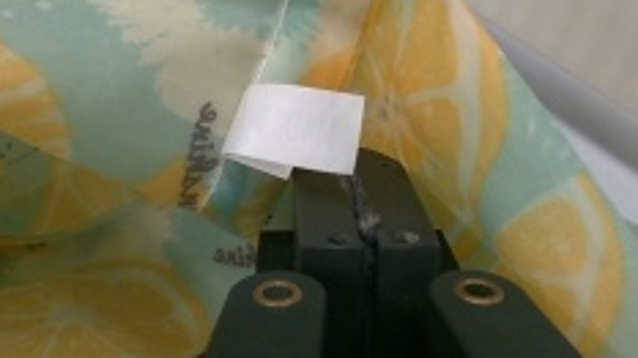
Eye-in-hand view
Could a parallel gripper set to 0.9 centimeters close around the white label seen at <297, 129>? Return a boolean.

False

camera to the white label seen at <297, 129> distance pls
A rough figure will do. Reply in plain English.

Looking through the camera, the white label seen at <297, 129> is about 0.10 meters away.

